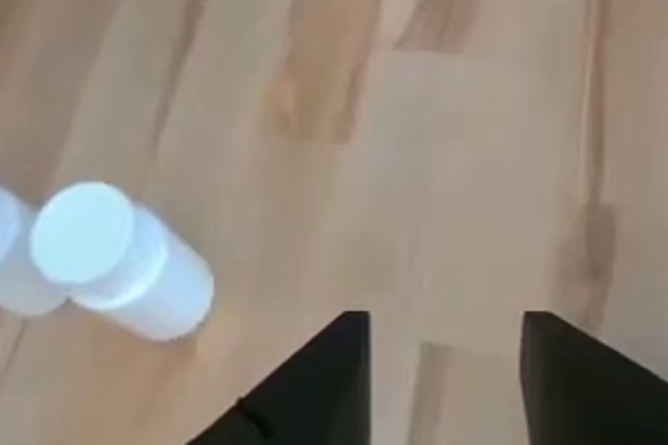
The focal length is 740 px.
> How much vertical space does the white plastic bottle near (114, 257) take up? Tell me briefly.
Its top is 2.8 in up.
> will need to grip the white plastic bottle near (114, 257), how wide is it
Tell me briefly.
About 1.5 in across.
